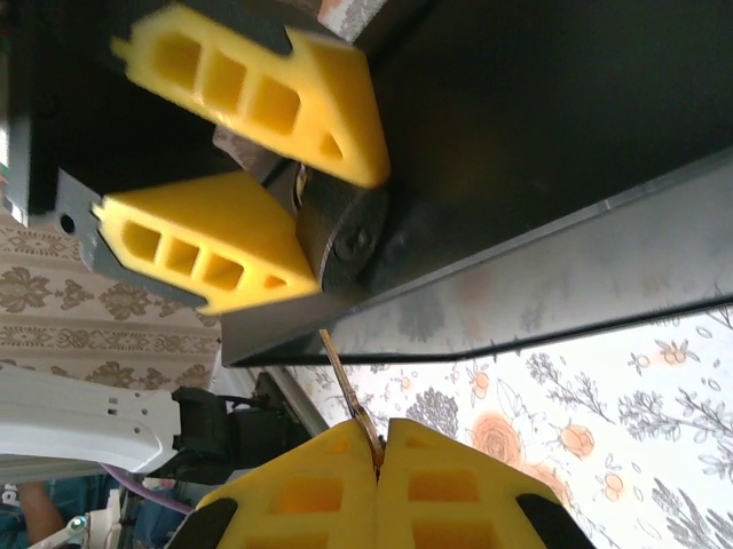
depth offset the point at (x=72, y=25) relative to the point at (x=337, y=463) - 2.3 centimeters
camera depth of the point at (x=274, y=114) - 10.4 centimeters
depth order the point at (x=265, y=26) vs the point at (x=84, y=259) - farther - the point at (x=84, y=259)
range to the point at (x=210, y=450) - 42.6 centimeters
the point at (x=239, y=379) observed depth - 67.8 centimeters
